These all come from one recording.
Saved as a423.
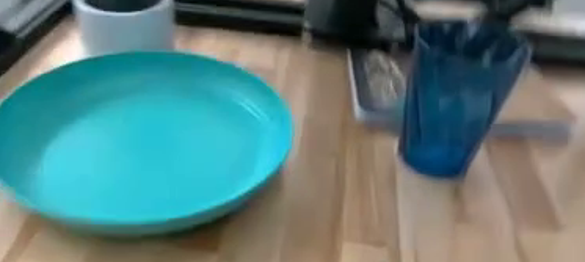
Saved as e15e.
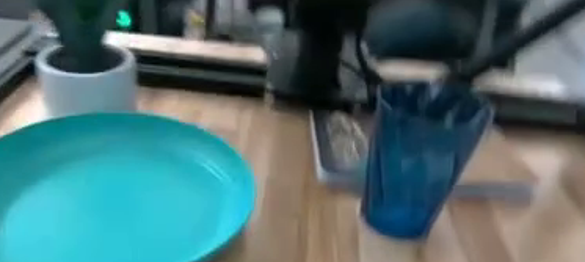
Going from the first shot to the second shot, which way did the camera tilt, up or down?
Up.
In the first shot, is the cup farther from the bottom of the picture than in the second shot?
Yes.
